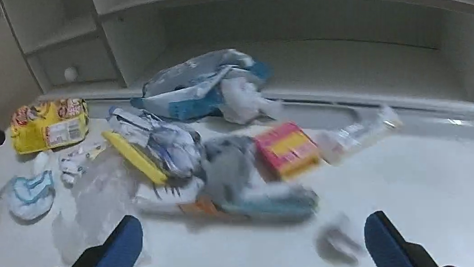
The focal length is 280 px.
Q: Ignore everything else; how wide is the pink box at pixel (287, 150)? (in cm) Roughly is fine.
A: 5 centimeters
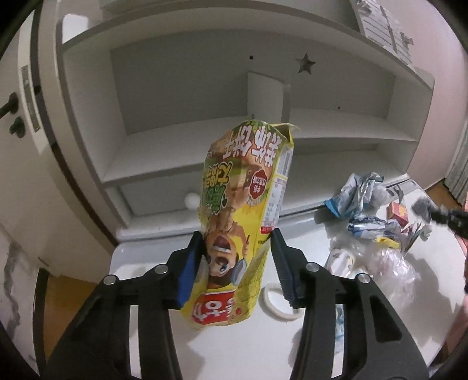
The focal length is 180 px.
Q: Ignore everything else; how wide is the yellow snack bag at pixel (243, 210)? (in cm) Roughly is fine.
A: 5 centimeters
